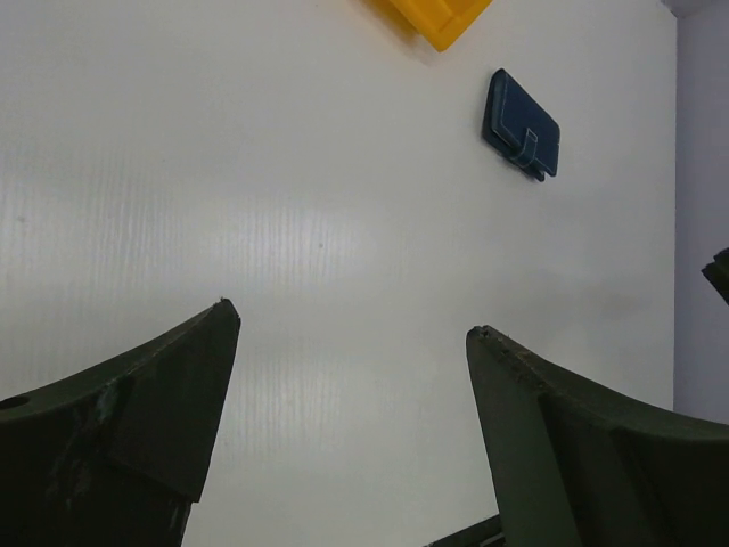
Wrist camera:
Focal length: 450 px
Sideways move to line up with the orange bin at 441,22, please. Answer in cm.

Seen from the wrist camera, the orange bin at 441,22 is offset from the fingertips by 6.6 cm to the right.

